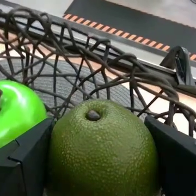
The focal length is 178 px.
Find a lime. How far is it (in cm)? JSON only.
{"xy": [101, 147], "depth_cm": 7.7}
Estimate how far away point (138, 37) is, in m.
1.599
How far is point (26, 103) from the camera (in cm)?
15.1
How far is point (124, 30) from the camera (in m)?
1.624
